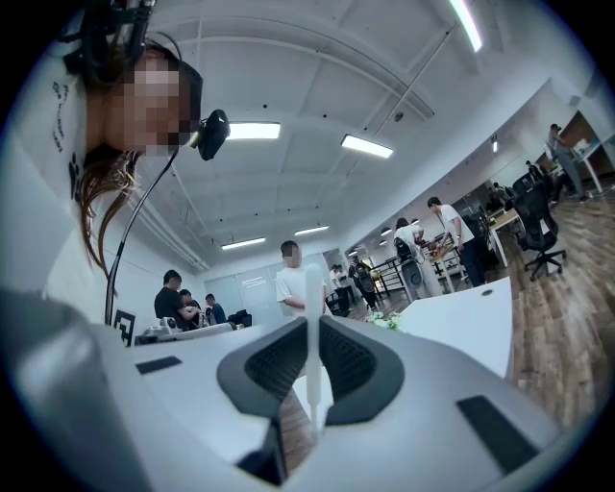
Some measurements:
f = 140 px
Query: Next: depth of the spot at 260,257 minus depth of the spot at 185,176. Give it in feet.
Result: around 9.1 feet
Query: Determine whether the spot at 398,188 or the spot at 425,279 is closer to the camera.
Result: the spot at 425,279
Query: How much distance separates the camera from the spot at 373,159 (feet)?
Result: around 12.1 feet
Query: 6 feet: is the spot at 212,235 farther than that from the camera? Return a boolean.
Result: true
Query: How far does the spot at 207,180 lie from the point of view of this shot (feet)?
Result: around 8.5 feet
